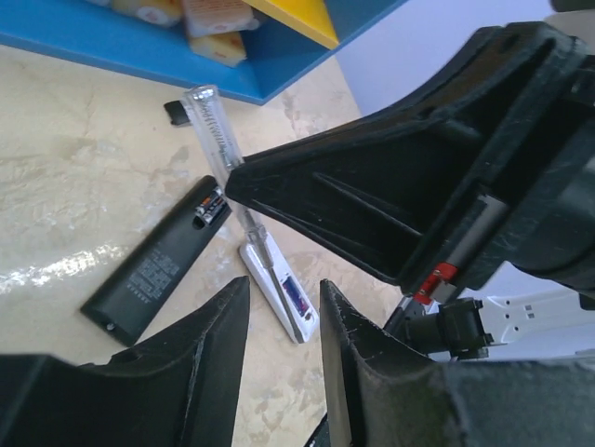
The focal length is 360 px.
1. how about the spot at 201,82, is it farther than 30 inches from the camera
no
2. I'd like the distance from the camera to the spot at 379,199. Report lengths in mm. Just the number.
143
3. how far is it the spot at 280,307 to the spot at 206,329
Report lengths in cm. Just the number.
31.4
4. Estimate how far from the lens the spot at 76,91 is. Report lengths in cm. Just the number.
30.8
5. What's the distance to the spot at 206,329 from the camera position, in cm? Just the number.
9.1
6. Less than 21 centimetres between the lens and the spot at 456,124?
yes
